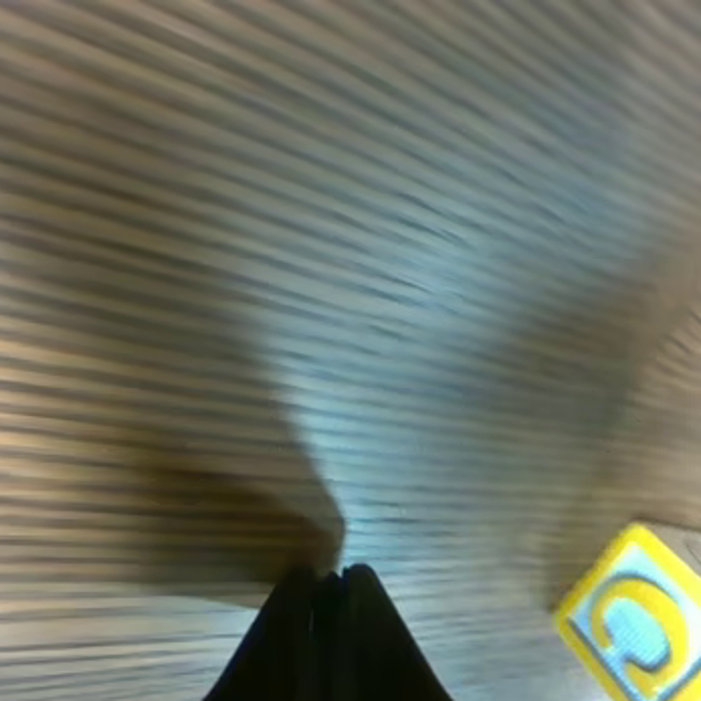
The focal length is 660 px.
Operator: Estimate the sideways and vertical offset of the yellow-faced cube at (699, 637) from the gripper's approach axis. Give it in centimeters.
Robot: 6.6 to the right / 2.3 down
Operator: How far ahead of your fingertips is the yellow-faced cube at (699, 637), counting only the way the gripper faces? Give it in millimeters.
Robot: 12
